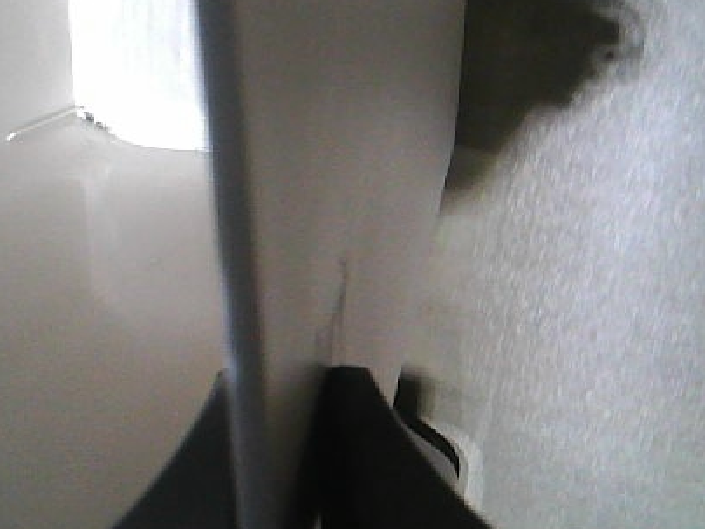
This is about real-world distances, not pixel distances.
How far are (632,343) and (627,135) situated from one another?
0.161 m

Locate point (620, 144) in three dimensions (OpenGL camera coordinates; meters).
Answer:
(0.196, 0.089, -0.650)

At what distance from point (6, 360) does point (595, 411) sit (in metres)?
0.504

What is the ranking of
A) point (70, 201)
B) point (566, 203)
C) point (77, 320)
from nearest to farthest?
point (77, 320)
point (70, 201)
point (566, 203)

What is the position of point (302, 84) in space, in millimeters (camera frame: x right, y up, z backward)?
(-7, 24, -114)

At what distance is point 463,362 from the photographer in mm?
727

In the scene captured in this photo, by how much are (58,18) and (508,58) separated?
13.17 inches

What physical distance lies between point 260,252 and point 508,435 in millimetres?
672

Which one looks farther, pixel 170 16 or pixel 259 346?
pixel 170 16

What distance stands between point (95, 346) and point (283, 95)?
277 millimetres

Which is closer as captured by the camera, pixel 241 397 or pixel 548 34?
pixel 241 397

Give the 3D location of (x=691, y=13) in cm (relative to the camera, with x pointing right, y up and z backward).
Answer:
(23.3, 17.4, -61.2)

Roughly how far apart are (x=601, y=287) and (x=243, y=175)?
628 millimetres

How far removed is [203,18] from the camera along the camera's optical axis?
83 mm

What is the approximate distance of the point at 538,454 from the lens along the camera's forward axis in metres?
0.732

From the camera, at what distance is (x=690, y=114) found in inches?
24.81

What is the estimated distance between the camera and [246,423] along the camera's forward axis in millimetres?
96

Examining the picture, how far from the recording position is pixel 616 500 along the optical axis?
0.722m

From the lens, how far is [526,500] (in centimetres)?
74.6

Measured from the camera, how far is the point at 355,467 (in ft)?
0.298

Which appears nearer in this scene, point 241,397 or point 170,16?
point 241,397

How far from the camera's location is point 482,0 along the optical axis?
0.654 m

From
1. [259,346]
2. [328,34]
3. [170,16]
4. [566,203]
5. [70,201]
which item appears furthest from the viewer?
[566,203]
